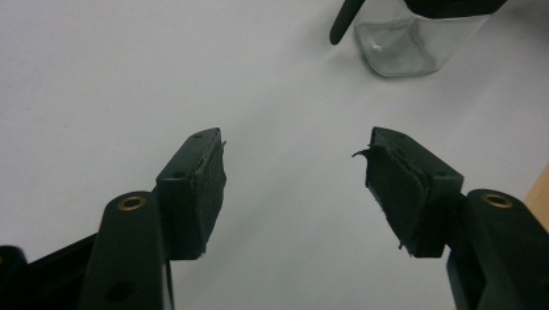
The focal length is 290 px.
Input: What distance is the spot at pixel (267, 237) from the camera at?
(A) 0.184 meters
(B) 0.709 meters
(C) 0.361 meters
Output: (A)
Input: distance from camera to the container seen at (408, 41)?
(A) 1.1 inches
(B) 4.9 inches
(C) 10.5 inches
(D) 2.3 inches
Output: (C)
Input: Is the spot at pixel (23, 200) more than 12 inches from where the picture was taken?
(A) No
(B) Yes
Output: (A)
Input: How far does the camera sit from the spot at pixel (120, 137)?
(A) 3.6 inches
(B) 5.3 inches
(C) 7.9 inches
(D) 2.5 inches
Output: (C)
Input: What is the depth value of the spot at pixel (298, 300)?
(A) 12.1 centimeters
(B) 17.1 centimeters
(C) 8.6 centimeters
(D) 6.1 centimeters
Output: (B)
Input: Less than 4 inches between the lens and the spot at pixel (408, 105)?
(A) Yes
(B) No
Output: (B)
